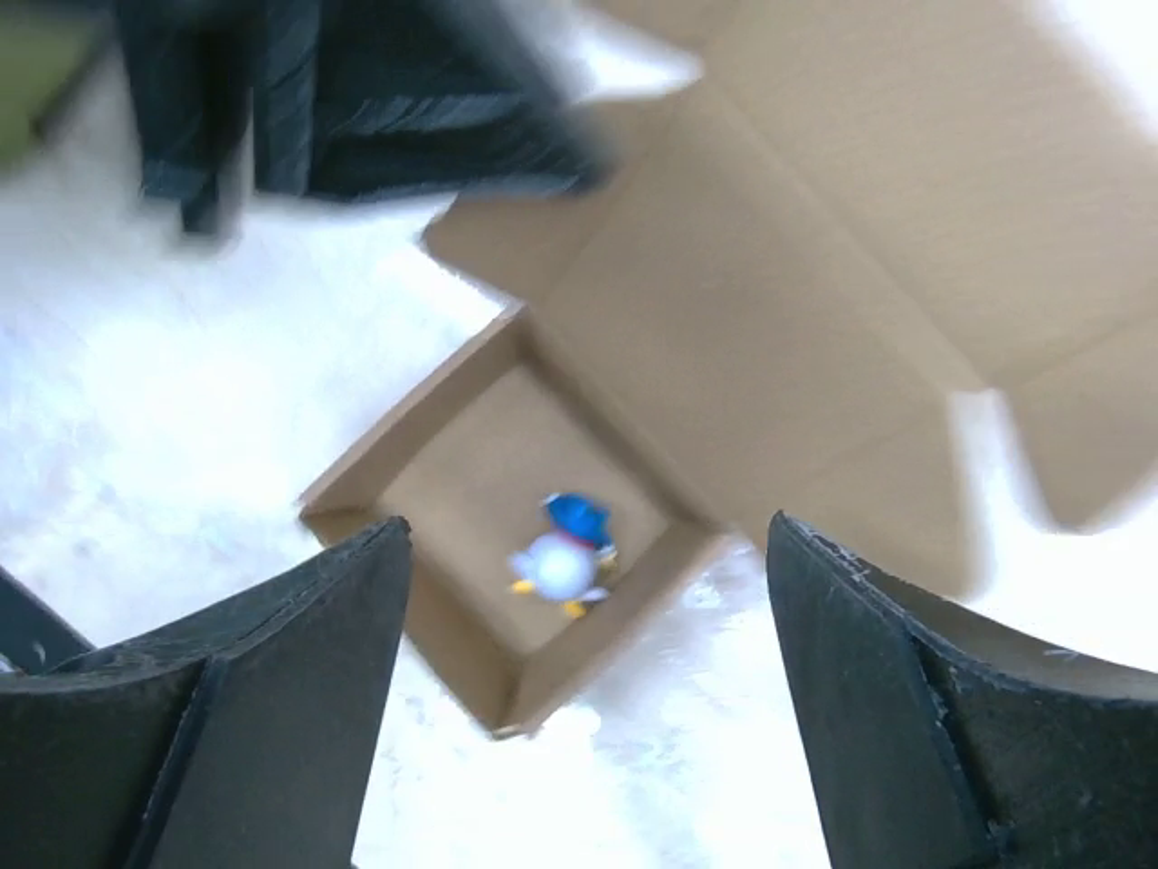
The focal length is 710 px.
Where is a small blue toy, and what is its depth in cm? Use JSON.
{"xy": [561, 565], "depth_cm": 27.9}
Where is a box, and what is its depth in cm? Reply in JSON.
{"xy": [894, 207], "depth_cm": 15.3}
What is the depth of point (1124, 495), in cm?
12.8
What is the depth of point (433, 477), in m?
0.315
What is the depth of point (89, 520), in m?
0.318
